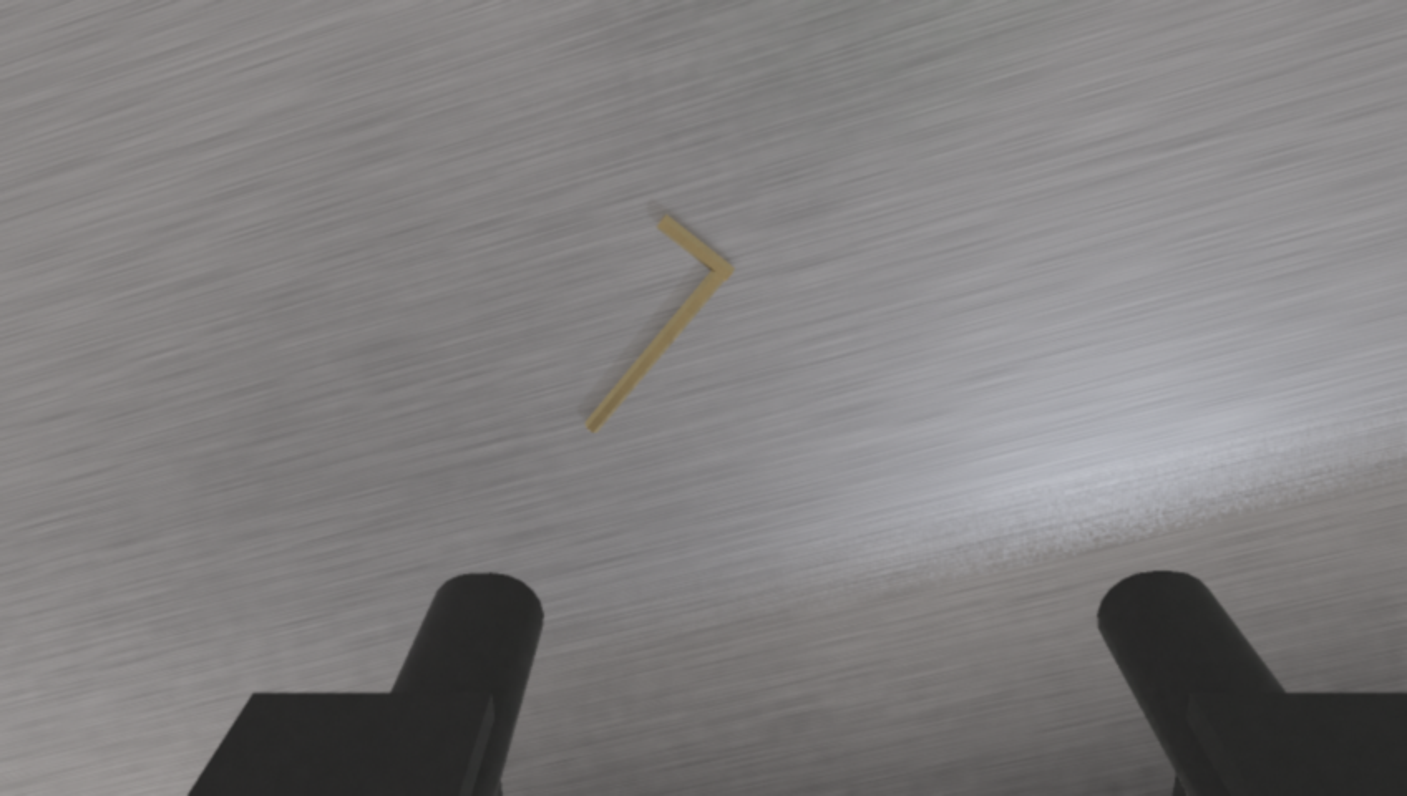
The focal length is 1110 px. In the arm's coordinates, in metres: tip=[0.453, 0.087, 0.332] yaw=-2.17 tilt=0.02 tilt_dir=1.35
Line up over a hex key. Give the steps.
Hex key: pixel (674, 324)
Spot straight below the gripper: (772, 160)
Error right in the image ≈ -0.037 m
Error up in the image ≈ -0.061 m
Image right, in the arm's axes = (cos(yaw), sin(yaw)) = (cos(-2.17), sin(-2.17)) = (-0.564, -0.826)
Image up, in the arm's axes = (-sin(yaw), cos(yaw)) = (0.826, -0.564)
Move = error right · image right + error up · image up = -0.037 · (-0.564, -0.826) + (-0.061) · (0.826, -0.564) = (-0.030, 0.065) m
Target = tip + move = (0.453, 0.087) + (-0.030, 0.065) = (0.423, 0.152) m
Distance to move = √((-0.030)² + 0.065²) = 0.072 m
Already lined up (within 0.02 m)? 0.072 ≥ 0.02, so no
